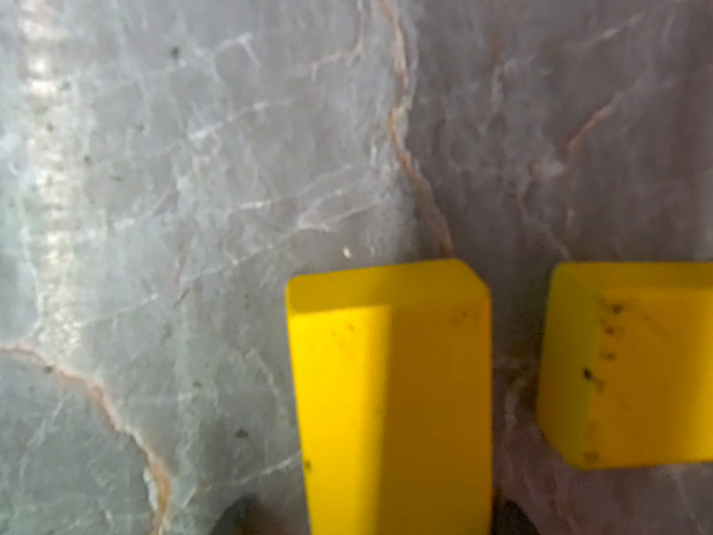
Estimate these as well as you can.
From the camera's point of view, which is nearer: the point at <89, 180> or the point at <711, 467>?
The point at <89, 180>.
What's the camera's distance to the point at <575, 111>? Report lengths in cm.
8.7cm.
Say the depth of the point at <111, 439>. Report lengths in cm.
9.1cm.
So how far away from us is the point at <533, 375> in this picture? Report lengths in cm.
10.0cm.
What is the depth value of the point at <264, 119>? Report lengths in cm.
8.0cm.
Give the depth of the point at <363, 206> relative to the camera. Report lengths in cm.
8.6cm.
How distant is the point at <111, 439> from the point at <264, 119>? Report lengths in cm.
5.6cm.
